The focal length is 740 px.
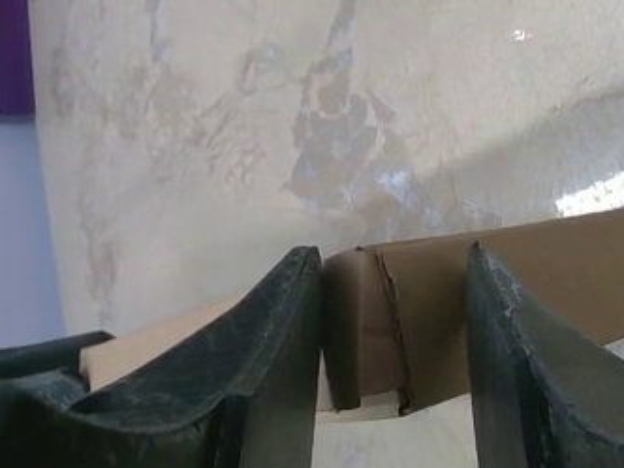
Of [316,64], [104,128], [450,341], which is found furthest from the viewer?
[104,128]

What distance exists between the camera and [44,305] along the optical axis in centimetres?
84.8

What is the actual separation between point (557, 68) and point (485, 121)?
4.0 cm

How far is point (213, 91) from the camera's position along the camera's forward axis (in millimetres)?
481

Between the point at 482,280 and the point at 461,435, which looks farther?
the point at 461,435

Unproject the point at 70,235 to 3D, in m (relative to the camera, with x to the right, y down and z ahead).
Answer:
(-0.238, 0.000, 0.771)

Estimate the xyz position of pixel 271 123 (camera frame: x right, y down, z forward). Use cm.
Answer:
(-2.2, -6.4, 42.4)

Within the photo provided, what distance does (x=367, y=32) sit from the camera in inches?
13.52

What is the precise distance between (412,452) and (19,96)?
2.171 feet

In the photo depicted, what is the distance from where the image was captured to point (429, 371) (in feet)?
0.47

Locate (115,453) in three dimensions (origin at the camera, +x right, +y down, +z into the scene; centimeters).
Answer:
(-1.2, 1.3, 4.8)

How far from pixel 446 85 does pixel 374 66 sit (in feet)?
0.16

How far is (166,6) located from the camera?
534 mm

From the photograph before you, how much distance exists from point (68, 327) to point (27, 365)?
50.7cm

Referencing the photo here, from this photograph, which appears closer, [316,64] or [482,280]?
[482,280]

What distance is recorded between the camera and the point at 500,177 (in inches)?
11.12

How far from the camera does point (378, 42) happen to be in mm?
337

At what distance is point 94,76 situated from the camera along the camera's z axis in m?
0.67

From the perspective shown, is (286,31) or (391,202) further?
(286,31)

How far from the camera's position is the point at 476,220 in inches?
11.66

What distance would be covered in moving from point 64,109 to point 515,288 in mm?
710

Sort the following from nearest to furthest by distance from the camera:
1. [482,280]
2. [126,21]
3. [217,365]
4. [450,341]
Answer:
[217,365]
[482,280]
[450,341]
[126,21]

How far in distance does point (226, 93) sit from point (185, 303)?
0.536 feet
